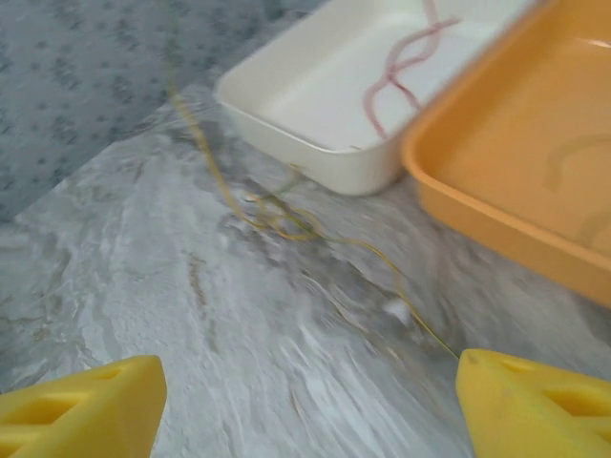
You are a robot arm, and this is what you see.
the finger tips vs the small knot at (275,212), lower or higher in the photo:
Lower.
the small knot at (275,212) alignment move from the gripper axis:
1.4 inches left; 3.5 inches down.
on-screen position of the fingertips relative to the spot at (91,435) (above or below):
Above.
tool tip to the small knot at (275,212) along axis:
12.4 inches.
